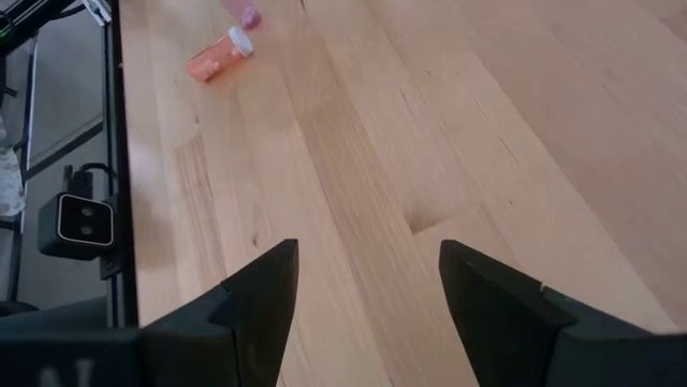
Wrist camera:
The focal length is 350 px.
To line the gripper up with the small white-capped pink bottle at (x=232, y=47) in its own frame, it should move 11.6 cm to the left and 6.9 cm up.
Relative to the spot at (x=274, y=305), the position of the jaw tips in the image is higher.
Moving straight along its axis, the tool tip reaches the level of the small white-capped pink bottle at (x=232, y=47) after 26.3 cm.
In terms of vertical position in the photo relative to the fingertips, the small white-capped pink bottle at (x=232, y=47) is further up.
